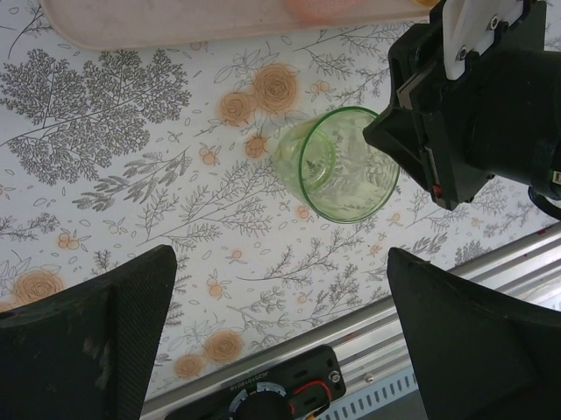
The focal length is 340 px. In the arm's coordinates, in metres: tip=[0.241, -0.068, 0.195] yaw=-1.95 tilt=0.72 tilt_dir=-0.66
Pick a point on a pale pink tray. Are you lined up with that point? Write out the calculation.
Pale pink tray: pixel (92, 24)
Spot straight below the gripper: (236, 195)
Error right in the image: about -0.112 m
Error up in the image: about 0.144 m
Image right, in the arm's axes = (cos(yaw), sin(yaw)) = (cos(-1.95), sin(-1.95)) = (-0.370, -0.929)
Image up, in the arm's axes = (-sin(yaw), cos(yaw)) = (0.929, -0.370)
Move = error right * image right + error up * image up = -0.112 * (-0.370, -0.929) + 0.144 * (0.929, -0.370) = (0.175, 0.051) m
New position = tip + move = (0.241, -0.068) + (0.175, 0.051) = (0.416, -0.017) m
Distance to move = sqrt(0.175^2 + 0.051^2) = 0.182 m
Lined up (within 0.02 m)? 0.182 >= 0.02, so no
